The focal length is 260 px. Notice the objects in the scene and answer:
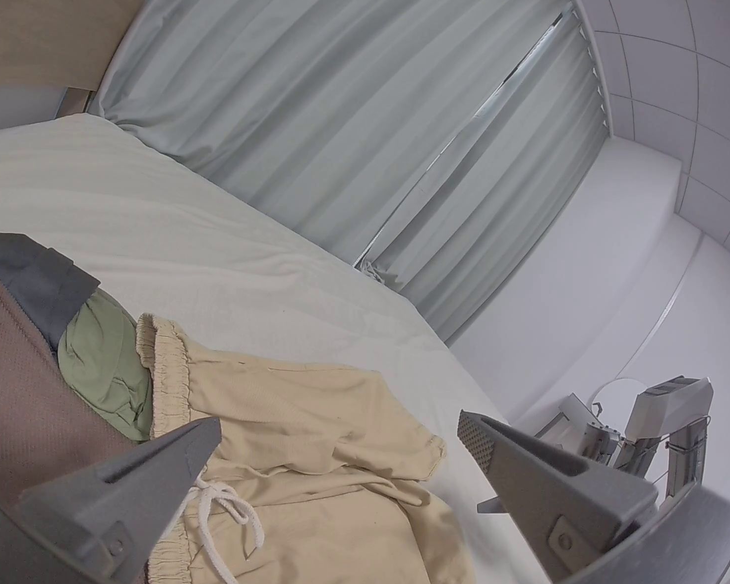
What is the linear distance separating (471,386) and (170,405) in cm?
118.8

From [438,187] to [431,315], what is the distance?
3.140ft

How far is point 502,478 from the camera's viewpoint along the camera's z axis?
68 mm

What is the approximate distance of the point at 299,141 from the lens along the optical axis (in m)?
0.944

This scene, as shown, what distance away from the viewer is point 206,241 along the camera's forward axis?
1.578 feet

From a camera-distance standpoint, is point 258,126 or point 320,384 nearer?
point 320,384

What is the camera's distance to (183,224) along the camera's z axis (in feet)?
1.518

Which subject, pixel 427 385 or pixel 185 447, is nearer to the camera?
pixel 185 447

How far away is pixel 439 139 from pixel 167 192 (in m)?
1.225

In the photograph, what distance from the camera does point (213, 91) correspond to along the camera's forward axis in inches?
27.11

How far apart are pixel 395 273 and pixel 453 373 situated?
27.73 inches

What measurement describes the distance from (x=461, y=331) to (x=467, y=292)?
0.495 metres

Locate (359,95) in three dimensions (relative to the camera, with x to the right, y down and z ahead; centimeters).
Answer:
(-0.2, -82.2, 92.0)

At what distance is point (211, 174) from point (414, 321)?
1166 mm

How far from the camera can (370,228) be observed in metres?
1.338

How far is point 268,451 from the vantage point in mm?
194

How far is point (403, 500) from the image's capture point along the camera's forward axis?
28.2 centimetres

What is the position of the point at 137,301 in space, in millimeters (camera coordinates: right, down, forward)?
(-278, 12, 243)

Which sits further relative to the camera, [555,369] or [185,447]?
[555,369]

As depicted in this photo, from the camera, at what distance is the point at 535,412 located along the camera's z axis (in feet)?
6.308

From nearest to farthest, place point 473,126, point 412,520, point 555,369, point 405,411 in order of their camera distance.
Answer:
point 412,520 < point 405,411 < point 473,126 < point 555,369

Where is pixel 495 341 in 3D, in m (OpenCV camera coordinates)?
(1.137, 0.428, 2.117)

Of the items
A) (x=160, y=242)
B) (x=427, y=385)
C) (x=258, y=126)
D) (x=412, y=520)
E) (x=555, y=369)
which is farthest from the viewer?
(x=555, y=369)
